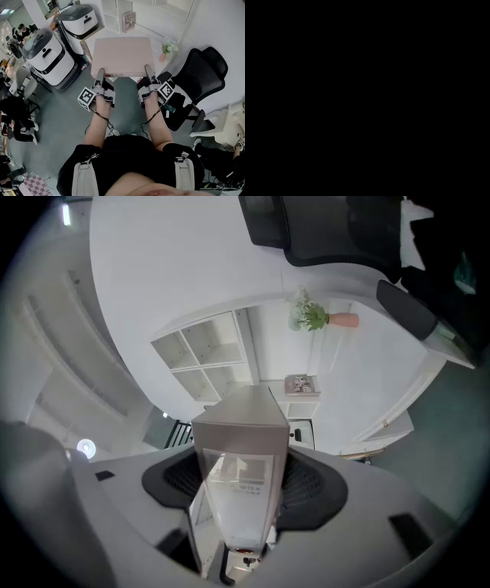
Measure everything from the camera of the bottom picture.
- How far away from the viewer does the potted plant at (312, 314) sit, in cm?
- 33.6 centimeters
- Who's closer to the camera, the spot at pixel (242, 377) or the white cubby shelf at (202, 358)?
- the white cubby shelf at (202, 358)
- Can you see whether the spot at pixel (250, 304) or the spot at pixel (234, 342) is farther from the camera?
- the spot at pixel (234, 342)
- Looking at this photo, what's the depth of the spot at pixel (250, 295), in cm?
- 51.0 centimeters
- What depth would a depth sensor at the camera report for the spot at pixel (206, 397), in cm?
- 114.2 centimeters
